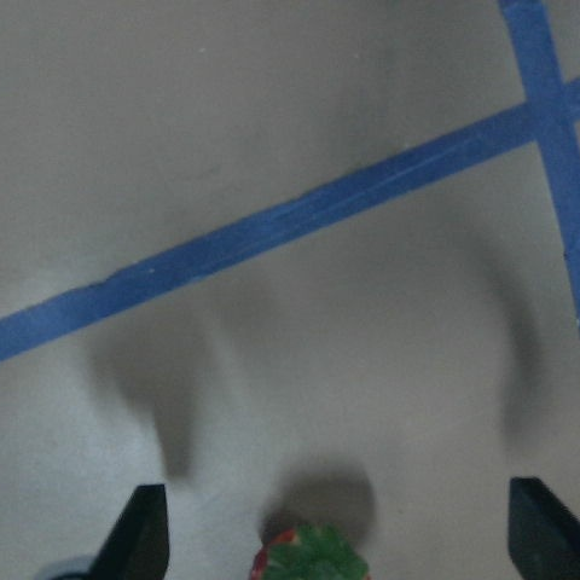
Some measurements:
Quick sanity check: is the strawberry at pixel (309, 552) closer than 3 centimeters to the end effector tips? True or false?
True.
